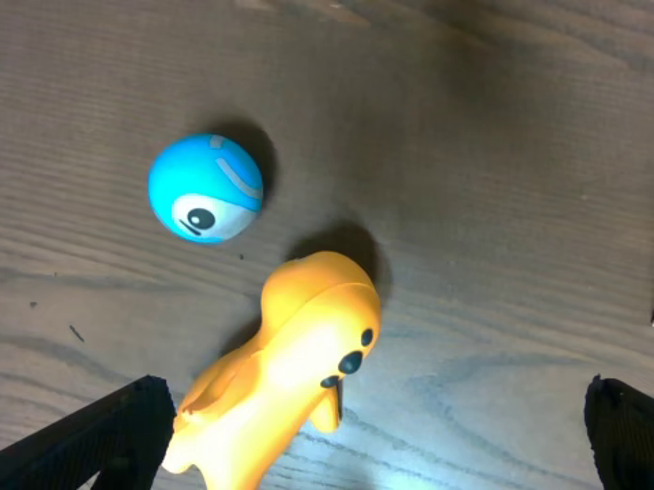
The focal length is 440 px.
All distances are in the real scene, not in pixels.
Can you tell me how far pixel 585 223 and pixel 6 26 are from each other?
38.4cm

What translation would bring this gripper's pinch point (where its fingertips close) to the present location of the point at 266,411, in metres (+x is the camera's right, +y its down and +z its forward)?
(-0.038, 0.046, 0.120)

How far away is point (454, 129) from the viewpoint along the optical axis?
0.27 meters

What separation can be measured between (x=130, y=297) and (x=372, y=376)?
0.16 meters

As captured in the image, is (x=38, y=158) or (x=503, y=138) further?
(x=38, y=158)

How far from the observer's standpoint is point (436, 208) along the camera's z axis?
0.27m

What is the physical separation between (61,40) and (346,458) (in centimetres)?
31.9

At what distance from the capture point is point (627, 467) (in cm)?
7.5

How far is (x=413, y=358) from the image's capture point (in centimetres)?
26.9

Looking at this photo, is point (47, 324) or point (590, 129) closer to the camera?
point (590, 129)

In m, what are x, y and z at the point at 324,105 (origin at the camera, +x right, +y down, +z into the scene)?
(0.000, -0.086, 0.275)

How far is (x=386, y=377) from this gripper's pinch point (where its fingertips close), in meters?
0.18

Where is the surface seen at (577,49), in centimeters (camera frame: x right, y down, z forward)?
(15.3, -12.0, 25.5)

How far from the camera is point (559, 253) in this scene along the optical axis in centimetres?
25.7

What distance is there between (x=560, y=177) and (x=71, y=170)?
30.5cm

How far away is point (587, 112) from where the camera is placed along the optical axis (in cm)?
25.4

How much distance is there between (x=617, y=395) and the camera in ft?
0.25

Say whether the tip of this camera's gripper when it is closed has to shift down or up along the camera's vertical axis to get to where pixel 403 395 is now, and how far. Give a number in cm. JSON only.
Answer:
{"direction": "down", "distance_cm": 5.9}

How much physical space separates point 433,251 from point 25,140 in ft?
0.88

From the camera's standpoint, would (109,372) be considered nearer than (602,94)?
No

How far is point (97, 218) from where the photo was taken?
0.964 feet

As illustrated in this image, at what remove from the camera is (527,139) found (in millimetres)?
259

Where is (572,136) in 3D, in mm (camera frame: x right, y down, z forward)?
(151, -66, 256)

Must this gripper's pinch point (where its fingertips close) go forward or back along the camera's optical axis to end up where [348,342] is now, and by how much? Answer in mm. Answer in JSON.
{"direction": "forward", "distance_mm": 115}

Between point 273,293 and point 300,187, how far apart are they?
78 millimetres
